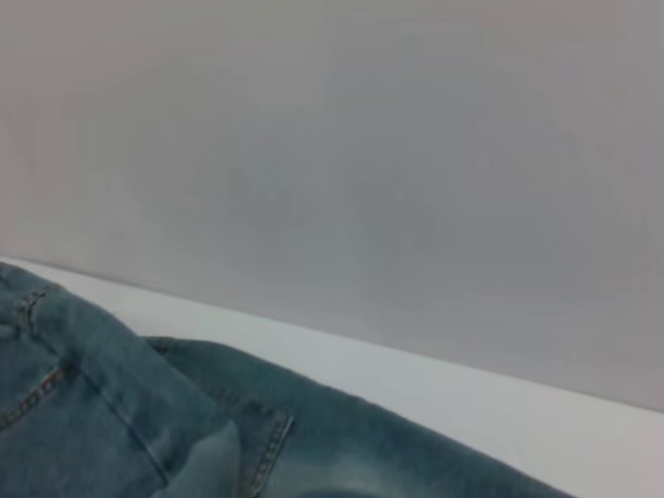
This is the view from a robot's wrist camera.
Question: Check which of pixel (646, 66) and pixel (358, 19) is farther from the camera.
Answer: pixel (358, 19)

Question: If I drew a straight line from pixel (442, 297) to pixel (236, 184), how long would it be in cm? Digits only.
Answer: 17.7

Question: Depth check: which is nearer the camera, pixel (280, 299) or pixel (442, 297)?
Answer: pixel (442, 297)

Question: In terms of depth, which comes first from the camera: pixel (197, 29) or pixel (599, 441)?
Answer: pixel (599, 441)

